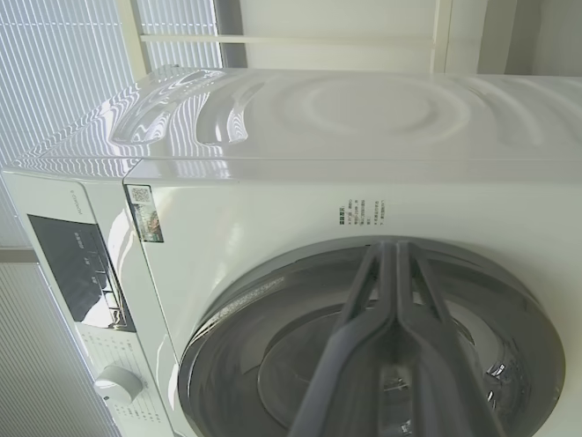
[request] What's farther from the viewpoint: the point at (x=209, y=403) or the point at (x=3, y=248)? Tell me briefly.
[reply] The farther one is the point at (x=3, y=248).
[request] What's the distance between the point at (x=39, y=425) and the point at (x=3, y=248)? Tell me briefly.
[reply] Around 106 centimetres.
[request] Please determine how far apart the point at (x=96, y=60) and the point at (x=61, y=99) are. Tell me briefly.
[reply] I get 21 centimetres.
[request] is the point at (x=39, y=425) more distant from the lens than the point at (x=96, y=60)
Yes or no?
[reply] Yes
